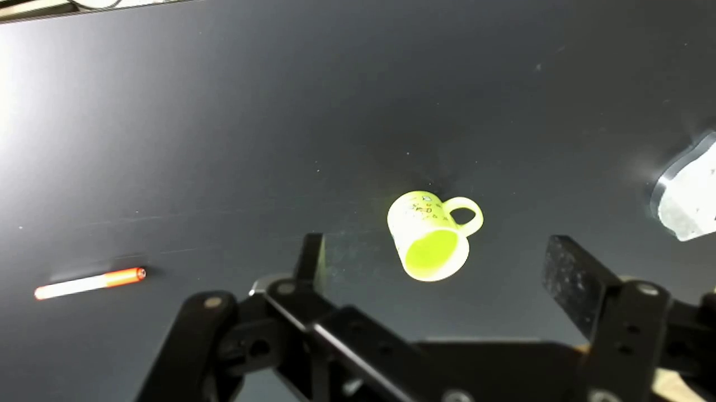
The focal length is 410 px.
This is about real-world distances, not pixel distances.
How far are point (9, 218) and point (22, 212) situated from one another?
0.062ft

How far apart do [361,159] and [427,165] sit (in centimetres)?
9.3

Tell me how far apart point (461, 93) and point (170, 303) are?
0.510 m

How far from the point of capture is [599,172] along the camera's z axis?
61.7cm

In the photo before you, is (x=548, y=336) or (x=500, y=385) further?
(x=548, y=336)

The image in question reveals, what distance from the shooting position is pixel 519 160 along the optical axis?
0.582 metres

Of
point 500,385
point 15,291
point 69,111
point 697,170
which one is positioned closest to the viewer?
point 500,385

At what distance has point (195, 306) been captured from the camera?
10.5 cm

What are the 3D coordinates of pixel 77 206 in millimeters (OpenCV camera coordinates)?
(-352, 5, 511)

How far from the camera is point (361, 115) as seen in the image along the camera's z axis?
51.0cm

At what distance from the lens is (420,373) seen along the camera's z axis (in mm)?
75

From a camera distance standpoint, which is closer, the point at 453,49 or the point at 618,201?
the point at 453,49

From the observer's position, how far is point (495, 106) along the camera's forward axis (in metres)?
0.533

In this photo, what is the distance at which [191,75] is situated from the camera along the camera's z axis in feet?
1.492

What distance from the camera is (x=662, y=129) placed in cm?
59.4

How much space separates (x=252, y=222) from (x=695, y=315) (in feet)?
1.673

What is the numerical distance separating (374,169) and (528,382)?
0.474 meters

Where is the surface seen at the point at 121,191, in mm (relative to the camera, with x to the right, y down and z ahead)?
(-295, -15, 509)

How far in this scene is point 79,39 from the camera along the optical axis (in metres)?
0.421

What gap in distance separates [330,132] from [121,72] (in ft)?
0.777

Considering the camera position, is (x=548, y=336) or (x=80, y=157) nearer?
(x=80, y=157)

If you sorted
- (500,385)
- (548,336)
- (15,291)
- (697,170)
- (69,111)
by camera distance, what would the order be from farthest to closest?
(548,336)
(697,170)
(15,291)
(69,111)
(500,385)

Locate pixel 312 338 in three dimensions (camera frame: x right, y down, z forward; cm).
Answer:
(-1.1, 3.1, 9.4)
